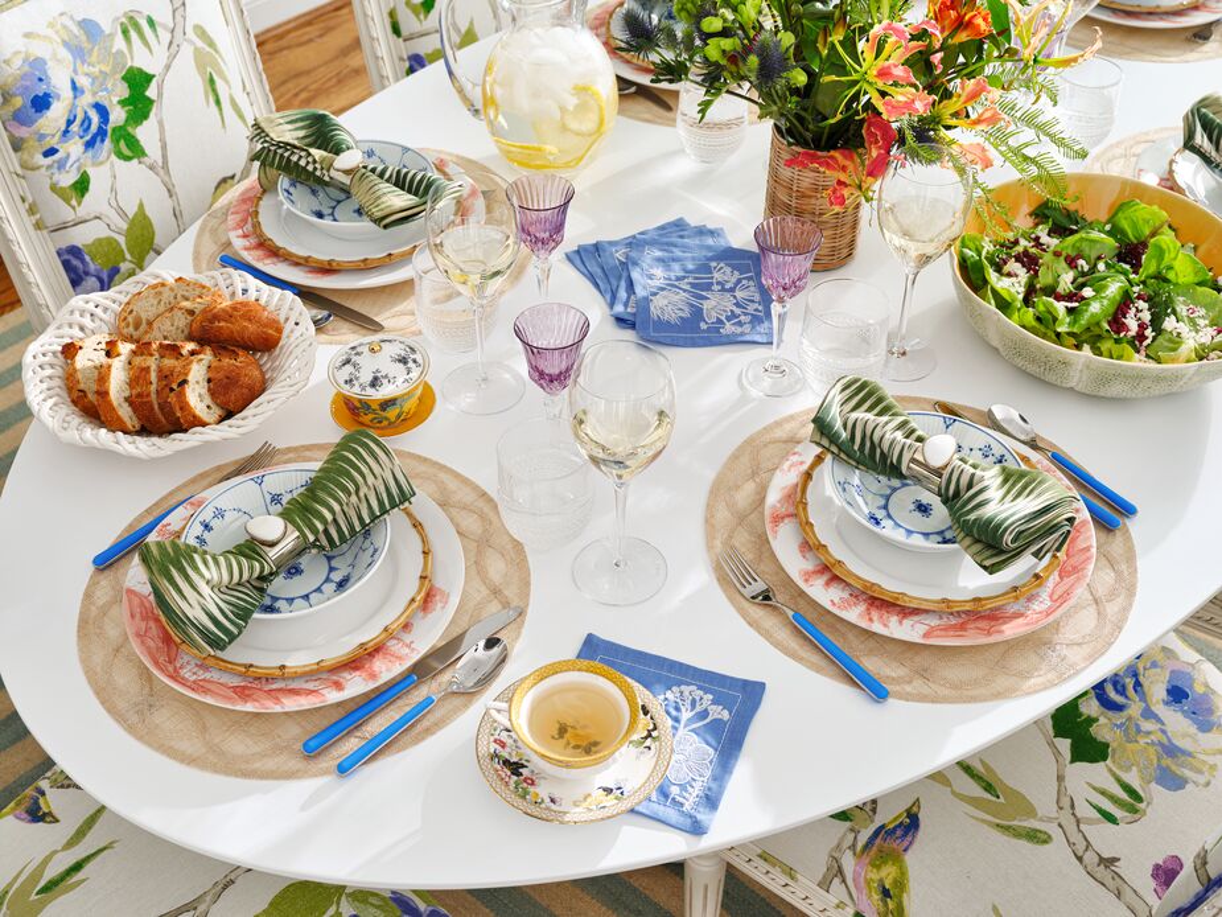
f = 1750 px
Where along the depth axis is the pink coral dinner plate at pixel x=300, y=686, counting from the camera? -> Close to 1.42 metres.
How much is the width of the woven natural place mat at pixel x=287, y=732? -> I'd estimate 0.36 metres.
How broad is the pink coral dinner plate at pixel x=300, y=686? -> Something like 0.27 metres.
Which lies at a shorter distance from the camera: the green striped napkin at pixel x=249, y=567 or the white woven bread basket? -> Going with the green striped napkin.
